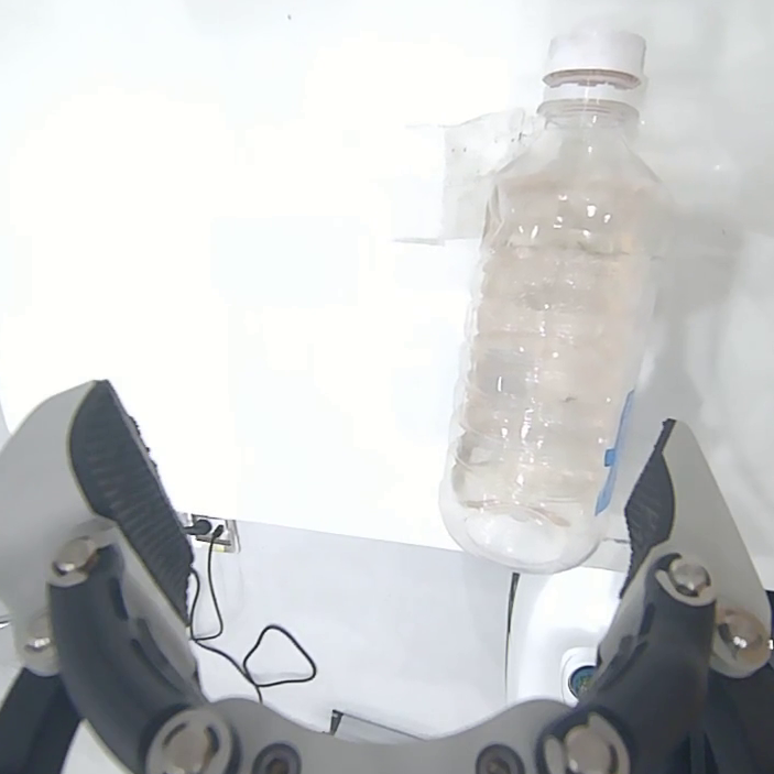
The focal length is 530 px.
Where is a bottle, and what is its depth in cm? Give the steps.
Position in the image: (557, 327)
Edges: (518, 569), (605, 33)
Apparent span = √((605 − 518)² + (569 − 33)²) = 543 px
True span ≈ 18.0 cm
Distance from the camera = focal length × true span ÷ apparent span = 530 × 18.0 ÷ 543 = 17.6 cm
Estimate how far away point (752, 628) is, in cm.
8.6
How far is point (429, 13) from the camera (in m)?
0.20
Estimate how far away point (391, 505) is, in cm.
27.2
